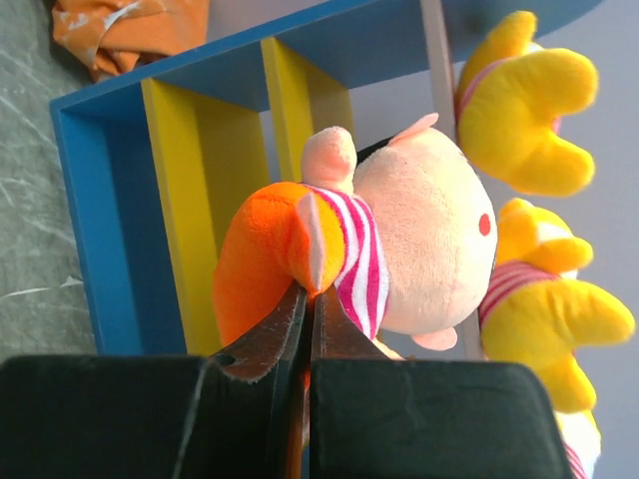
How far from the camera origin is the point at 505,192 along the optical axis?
1.710 ft

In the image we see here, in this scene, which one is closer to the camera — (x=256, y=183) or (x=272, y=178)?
(x=256, y=183)

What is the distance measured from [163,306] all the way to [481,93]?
1.485 ft

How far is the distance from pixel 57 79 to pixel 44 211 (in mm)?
150

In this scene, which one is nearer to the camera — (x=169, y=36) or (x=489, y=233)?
(x=489, y=233)

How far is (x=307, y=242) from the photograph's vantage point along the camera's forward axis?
0.124m

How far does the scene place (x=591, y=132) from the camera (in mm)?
496

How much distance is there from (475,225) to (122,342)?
437 millimetres

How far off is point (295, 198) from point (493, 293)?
21.3 cm

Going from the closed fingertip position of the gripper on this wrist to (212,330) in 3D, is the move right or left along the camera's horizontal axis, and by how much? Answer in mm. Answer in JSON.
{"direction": "left", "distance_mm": 115}

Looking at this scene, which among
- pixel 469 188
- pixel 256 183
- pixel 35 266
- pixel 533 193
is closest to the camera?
pixel 469 188

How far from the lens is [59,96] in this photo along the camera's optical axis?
0.428m

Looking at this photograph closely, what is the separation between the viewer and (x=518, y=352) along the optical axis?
274mm

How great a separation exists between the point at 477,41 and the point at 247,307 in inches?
14.58

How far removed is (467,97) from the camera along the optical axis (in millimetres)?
278

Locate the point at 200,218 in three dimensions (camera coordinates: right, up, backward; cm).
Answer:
(-13.3, 2.0, -41.1)

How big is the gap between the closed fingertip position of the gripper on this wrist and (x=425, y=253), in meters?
0.054

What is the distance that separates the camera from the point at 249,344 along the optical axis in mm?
82

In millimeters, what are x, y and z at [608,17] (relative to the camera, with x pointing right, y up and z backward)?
(347, 271, -479)

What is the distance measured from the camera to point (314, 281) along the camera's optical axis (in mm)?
123

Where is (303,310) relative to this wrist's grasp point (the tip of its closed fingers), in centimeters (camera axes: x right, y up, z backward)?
(-0.1, -0.1, 4.3)

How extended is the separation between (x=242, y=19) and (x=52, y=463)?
739mm

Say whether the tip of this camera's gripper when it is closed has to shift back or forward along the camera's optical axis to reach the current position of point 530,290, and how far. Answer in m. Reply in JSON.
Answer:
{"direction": "forward", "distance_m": 0.122}

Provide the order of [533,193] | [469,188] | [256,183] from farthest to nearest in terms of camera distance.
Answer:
[256,183] > [533,193] > [469,188]

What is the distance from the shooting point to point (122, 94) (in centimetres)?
39.4

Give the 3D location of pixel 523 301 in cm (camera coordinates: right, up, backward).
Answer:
(13.6, -4.5, -27.0)
